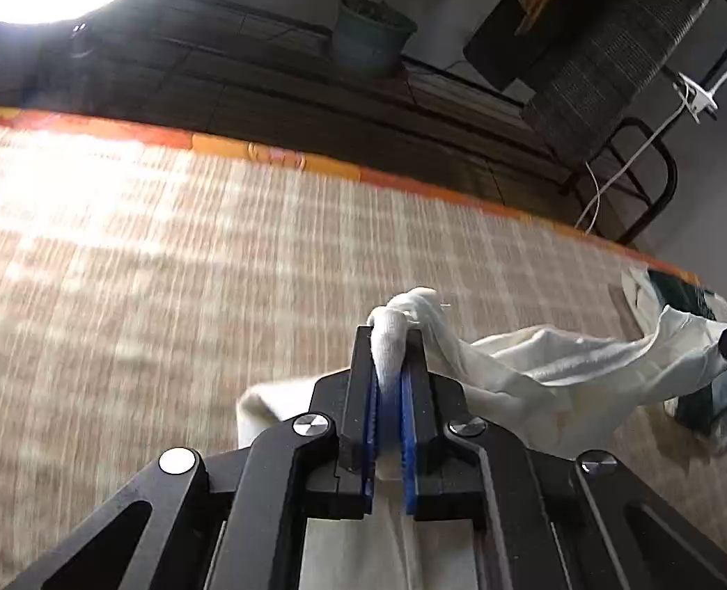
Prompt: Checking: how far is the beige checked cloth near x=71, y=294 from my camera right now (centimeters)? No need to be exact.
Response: Somewhere near 23 cm.

